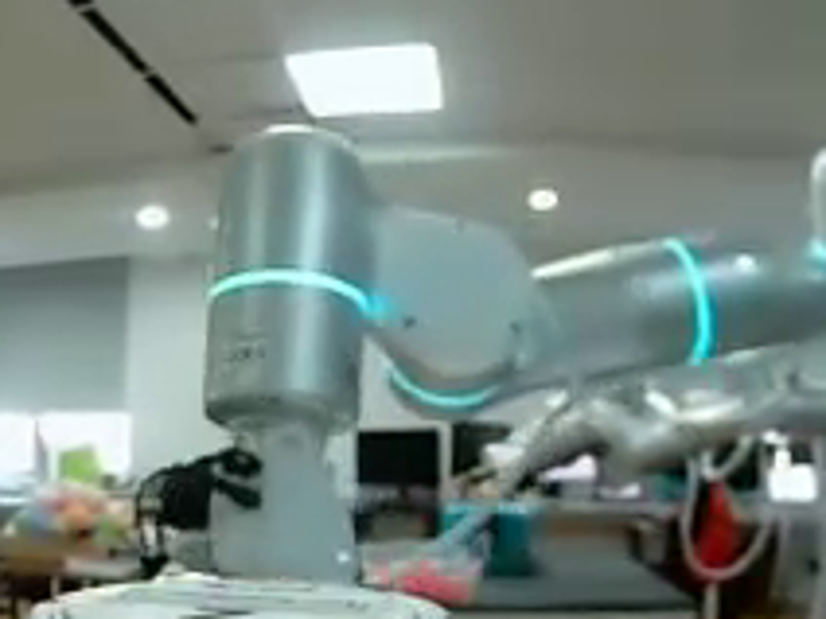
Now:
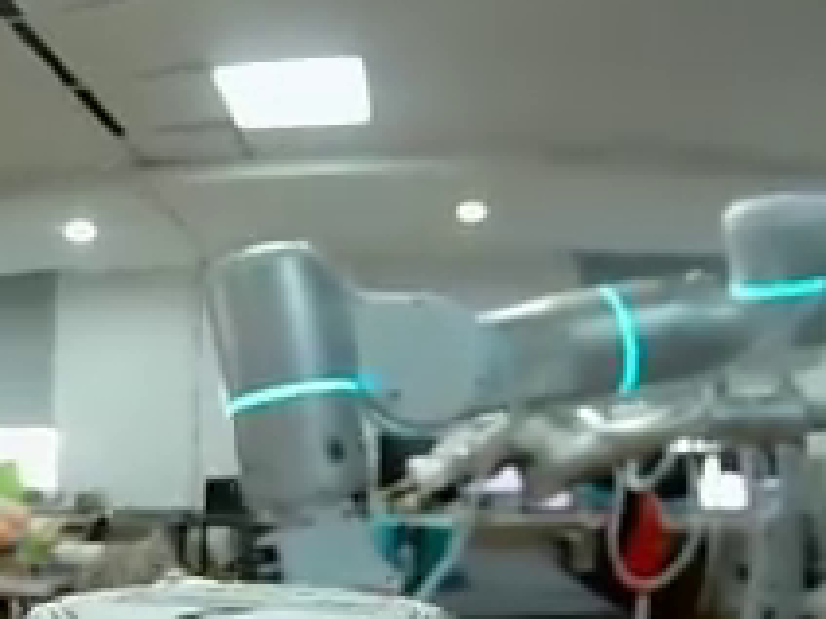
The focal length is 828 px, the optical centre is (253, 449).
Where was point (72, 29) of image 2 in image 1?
[143, 17]
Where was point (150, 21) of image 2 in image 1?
[220, 8]
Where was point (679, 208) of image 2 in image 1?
[750, 195]
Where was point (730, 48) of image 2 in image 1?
[798, 35]
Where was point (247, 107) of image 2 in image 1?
[319, 93]
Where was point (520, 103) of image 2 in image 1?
[591, 89]
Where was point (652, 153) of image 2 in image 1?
[722, 140]
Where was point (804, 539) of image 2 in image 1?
out of view
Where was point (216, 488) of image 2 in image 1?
hidden
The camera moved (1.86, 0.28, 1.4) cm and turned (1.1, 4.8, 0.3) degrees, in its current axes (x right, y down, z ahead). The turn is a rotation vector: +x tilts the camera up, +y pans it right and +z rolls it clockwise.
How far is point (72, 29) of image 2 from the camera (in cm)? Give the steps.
Match in image 1: (143, 17)
Lens distortion: too large to triangulate
Estimated depth ≈ 266.2 cm
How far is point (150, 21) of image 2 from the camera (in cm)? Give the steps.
Match in image 1: (220, 8)
Lens distortion: too large to triangulate
Estimated depth ≈ 265.7 cm
